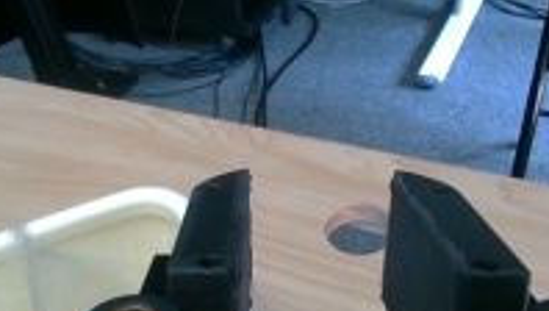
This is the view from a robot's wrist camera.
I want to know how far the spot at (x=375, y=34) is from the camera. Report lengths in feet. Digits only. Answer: 6.1
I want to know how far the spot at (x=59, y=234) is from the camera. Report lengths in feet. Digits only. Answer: 0.8
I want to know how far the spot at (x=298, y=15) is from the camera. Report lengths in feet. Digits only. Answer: 6.5
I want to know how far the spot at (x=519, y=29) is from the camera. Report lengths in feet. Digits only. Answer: 5.8
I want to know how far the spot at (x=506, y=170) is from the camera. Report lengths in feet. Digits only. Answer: 4.3
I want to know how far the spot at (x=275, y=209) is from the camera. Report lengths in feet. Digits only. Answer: 1.5
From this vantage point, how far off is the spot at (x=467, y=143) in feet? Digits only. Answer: 4.6
